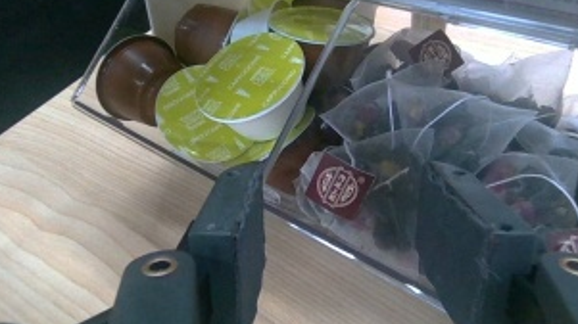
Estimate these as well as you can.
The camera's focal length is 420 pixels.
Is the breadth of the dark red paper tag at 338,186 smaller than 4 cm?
yes
